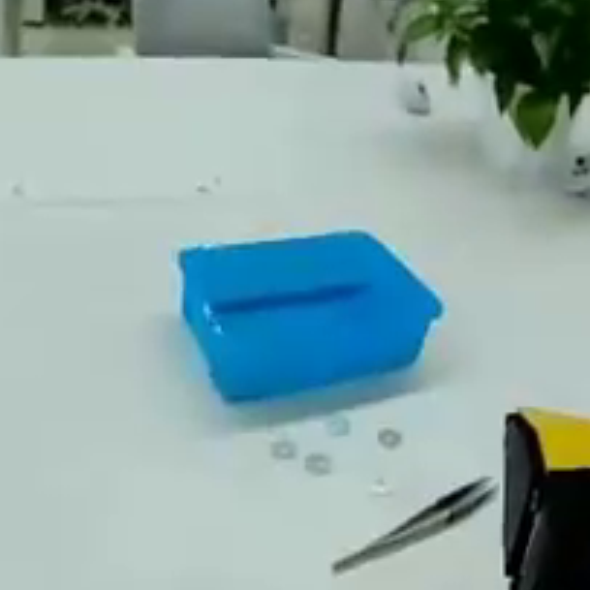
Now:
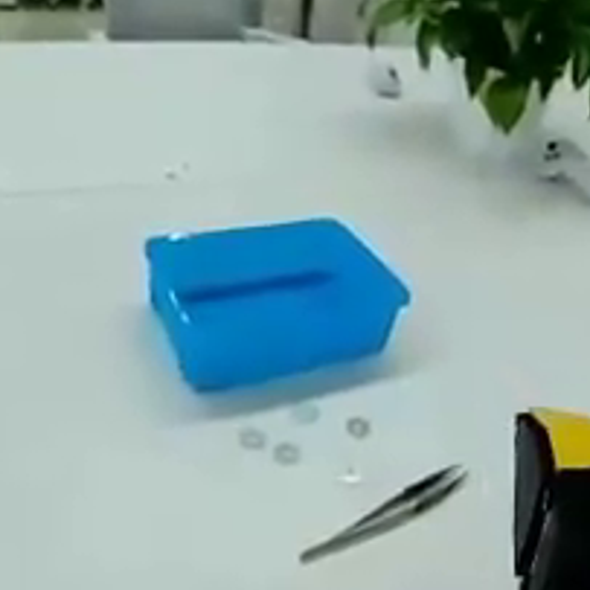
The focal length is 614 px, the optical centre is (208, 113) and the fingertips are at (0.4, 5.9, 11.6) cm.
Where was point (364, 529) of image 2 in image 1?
[396, 539]
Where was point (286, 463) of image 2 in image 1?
[317, 473]
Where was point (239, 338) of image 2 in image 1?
[270, 349]
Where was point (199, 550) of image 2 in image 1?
[230, 559]
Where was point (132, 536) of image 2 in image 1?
[163, 544]
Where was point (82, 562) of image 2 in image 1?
[113, 569]
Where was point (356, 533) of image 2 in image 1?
[388, 543]
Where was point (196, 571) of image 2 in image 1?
[227, 579]
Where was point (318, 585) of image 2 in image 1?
out of view
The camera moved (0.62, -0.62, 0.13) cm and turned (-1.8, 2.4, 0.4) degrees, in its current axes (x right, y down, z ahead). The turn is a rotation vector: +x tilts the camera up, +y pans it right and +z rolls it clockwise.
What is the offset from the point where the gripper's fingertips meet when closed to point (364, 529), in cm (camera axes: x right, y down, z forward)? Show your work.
Match in image 1: (396, 539)
Lens distortion: too large to triangulate
Depth by eye ≈ 27.7 cm
Right of the camera ≈ 8.6 cm
Down from the camera ≈ 23.1 cm
From the fingertips = (right, down, depth) - fingertips = (8.6, 23.1, 27.7) - (0.4, 5.9, 11.6) = (8.2, 17.2, 16.1) cm
Would closing now pinch that exact spot? no
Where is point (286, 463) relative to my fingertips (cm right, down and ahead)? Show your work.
Match in image 1: (317, 473)
Lens distortion: too large to triangulate
Depth by eye ≈ 32.4 cm
Right of the camera ≈ 4.7 cm
Down from the camera ≈ 21.0 cm
From the fingertips = (right, down, depth) - fingertips = (4.7, 21.0, 32.4) - (0.4, 5.9, 11.6) = (4.3, 15.1, 20.8) cm
Would closing now pinch that exact spot? no
